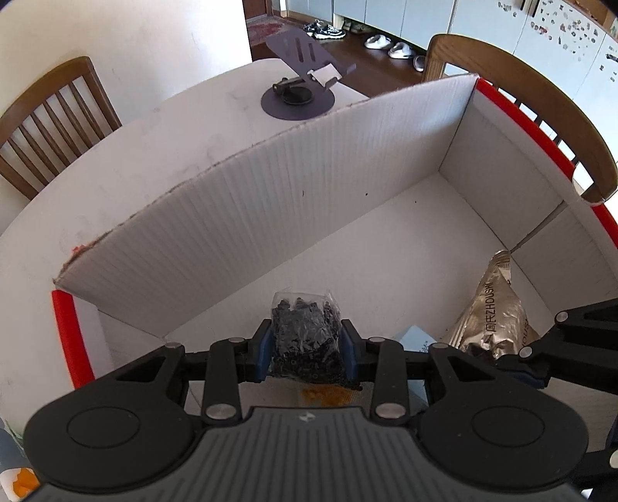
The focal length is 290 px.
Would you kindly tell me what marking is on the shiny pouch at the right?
Dark printed lettering
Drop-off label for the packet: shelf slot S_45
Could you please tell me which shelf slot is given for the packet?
The packet should go to shelf slot S_45.
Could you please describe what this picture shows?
A black gripper holds a clear packet of dark contents over an open white box on a table, with wooden chairs and shoes in the background.
What's the straight distance from the crumpled gold foil pouch at 493,313 over to the white table at 154,135 in cm?
Approx. 36.0 centimetres.
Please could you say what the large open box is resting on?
A white table
